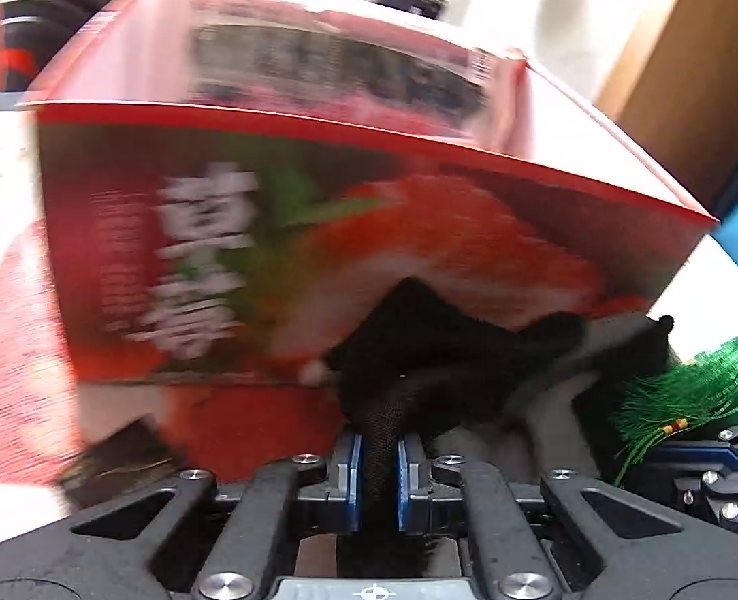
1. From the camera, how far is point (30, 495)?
Approx. 158 millimeters
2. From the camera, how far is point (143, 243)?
Approx. 159 millimeters
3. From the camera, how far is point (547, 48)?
Approx. 779 millimeters
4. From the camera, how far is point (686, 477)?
Approx. 192 millimeters
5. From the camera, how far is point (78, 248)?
Approx. 154 millimeters
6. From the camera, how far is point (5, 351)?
Approx. 198 millimeters
